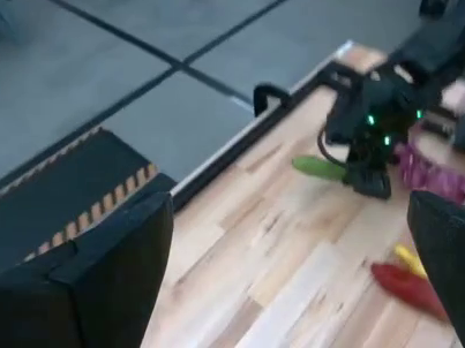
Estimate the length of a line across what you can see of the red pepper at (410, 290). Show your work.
Actual span ≈ 4.1 cm
Opposite edges: (405, 302), (418, 276)
Apparent span = √((418 − 405)² + (302 − 276)²) = 29 px
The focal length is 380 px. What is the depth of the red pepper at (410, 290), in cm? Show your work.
Depth = focal length × actual span / apparent span = 380 × 4.1 / 29 = 53.7 cm
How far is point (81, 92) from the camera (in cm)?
224.5
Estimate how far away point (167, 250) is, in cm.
10.0
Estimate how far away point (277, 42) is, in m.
2.505
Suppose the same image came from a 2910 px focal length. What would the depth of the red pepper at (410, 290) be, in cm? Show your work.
Depth = focal length × actual span / apparent span = 2910 × 4.1 / 29 = 411.4 cm
